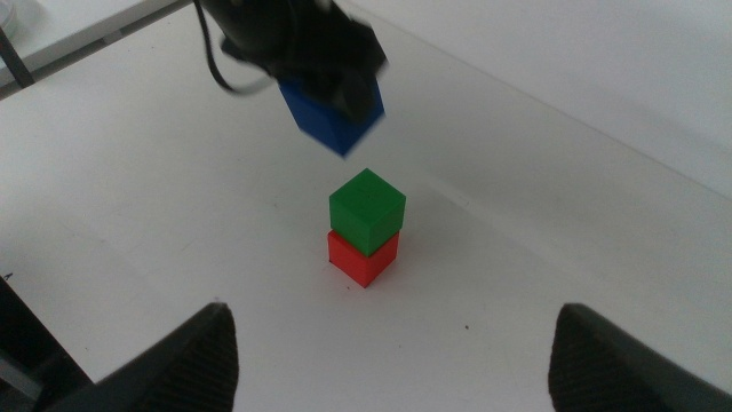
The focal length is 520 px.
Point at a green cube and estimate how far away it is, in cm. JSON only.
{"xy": [367, 201], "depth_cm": 45.5}
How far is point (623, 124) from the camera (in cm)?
64.4
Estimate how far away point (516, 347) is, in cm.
48.7
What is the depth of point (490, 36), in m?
0.685
